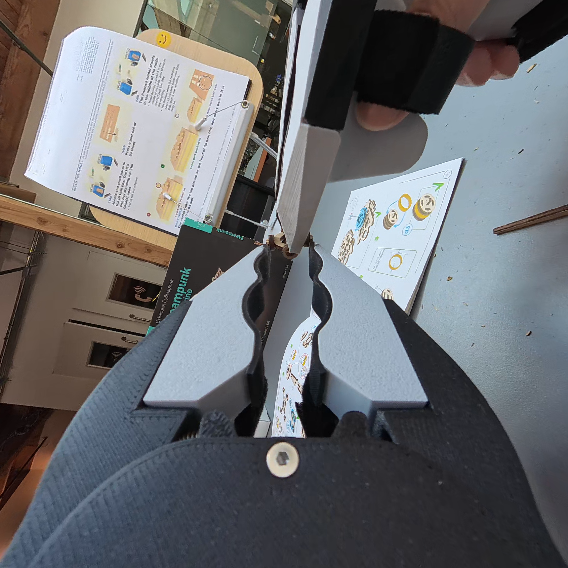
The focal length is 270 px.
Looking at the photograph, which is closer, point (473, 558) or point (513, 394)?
point (473, 558)

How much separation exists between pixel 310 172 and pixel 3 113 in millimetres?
4779

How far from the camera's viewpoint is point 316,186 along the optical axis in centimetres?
10.7

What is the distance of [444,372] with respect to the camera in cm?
7.0

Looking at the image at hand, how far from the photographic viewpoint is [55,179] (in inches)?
19.01

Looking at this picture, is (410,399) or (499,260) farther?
(499,260)

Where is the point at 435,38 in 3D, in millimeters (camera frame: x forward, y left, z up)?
(78, -47, 76)

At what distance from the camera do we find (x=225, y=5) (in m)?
3.599

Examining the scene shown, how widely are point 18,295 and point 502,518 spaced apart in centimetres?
514.5

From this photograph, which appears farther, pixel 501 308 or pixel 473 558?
pixel 501 308

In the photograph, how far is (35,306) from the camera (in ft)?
13.398

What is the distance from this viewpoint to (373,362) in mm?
73

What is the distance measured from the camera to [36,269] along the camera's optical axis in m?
3.959

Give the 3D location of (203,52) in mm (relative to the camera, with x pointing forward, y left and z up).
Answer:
(430, 131, 383)

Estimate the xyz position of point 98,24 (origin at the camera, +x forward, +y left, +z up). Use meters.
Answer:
(3.135, 2.200, 3.110)

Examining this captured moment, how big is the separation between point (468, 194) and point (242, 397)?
0.583 ft

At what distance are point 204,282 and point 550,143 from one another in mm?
366

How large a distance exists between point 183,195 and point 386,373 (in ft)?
1.554

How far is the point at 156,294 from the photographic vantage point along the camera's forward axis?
14.960 ft

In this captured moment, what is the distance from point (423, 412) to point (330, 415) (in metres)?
0.132

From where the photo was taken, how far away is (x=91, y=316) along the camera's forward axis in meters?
4.356

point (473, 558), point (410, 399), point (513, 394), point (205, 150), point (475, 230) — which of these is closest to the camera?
point (473, 558)

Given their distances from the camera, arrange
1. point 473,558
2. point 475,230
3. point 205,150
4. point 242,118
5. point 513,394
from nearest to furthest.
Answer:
1. point 473,558
2. point 513,394
3. point 475,230
4. point 242,118
5. point 205,150
